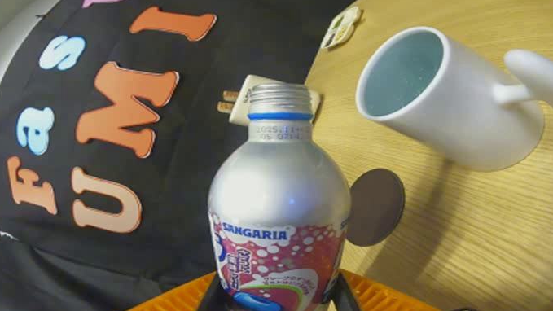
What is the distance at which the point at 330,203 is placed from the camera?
96 mm

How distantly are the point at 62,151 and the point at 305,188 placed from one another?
0.85m

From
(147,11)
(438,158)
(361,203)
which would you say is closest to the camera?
(438,158)

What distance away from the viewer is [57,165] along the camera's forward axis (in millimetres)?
632

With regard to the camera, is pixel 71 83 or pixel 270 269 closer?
pixel 270 269

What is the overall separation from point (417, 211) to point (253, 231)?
121 millimetres

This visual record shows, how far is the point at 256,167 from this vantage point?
0.10 m

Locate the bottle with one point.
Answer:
(279,221)

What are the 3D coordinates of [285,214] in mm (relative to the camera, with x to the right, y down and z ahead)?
(3, 23, 90)

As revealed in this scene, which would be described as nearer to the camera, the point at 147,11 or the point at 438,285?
the point at 438,285

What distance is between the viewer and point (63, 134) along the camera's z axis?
2.009 feet

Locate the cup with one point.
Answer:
[442,94]

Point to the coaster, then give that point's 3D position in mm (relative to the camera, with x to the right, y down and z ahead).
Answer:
(375, 207), at (80, 46, 200)

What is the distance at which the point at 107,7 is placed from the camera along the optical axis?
1.745 feet

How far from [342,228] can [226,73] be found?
2.134 feet

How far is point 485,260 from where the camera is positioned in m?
0.09

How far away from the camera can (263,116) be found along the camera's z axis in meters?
0.10

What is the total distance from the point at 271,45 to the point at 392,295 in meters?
0.70

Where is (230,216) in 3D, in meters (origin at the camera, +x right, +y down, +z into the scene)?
(-0.017, 0.026, 0.095)

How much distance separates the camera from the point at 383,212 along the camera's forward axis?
189mm

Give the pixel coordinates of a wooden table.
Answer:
(499,245)
